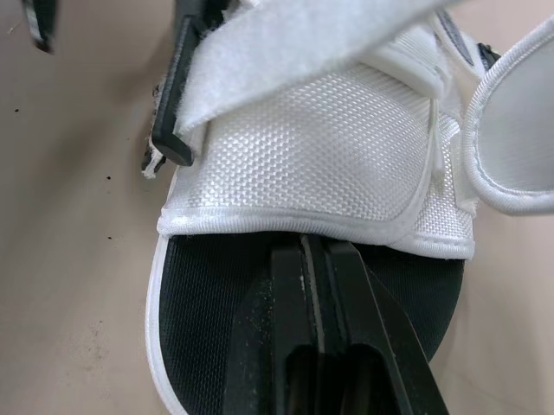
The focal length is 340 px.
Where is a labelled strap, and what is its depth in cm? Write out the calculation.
Position in the image: (508, 129)
Endpoints: (508, 52), (508, 213)
Span in the image = 213 - 52 = 161 px
True span ~ 4.9 cm
Distance from the camera = focal length * true span / span in the image = 340 * 4.9 / 161 = 10.3 cm
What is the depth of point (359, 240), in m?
0.084
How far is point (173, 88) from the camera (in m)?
0.073
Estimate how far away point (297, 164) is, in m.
0.078
